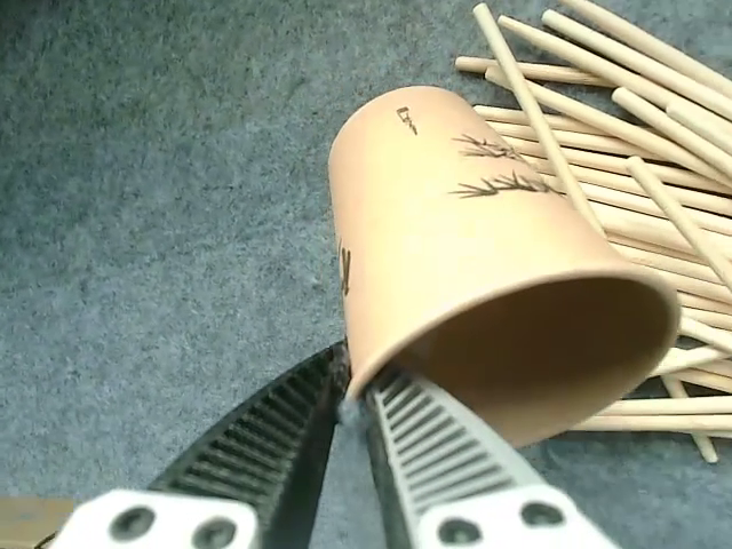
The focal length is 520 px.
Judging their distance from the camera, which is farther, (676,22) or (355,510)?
(355,510)

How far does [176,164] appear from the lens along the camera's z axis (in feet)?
0.924

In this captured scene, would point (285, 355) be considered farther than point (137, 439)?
No

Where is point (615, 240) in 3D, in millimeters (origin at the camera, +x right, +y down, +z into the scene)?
(96, -13, 198)

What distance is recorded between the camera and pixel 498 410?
156mm

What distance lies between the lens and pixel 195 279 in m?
0.283

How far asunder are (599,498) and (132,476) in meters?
0.258

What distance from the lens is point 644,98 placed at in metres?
0.191

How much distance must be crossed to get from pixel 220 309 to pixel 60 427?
150mm

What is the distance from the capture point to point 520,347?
0.527ft

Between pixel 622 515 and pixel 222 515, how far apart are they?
7.76 inches

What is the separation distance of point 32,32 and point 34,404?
23.5cm

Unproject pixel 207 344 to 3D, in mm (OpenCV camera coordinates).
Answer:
(-87, 38, 284)

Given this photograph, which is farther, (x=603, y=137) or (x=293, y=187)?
(x=293, y=187)

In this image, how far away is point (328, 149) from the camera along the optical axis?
0.246 m

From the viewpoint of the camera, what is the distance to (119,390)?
309mm

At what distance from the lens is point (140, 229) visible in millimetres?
295
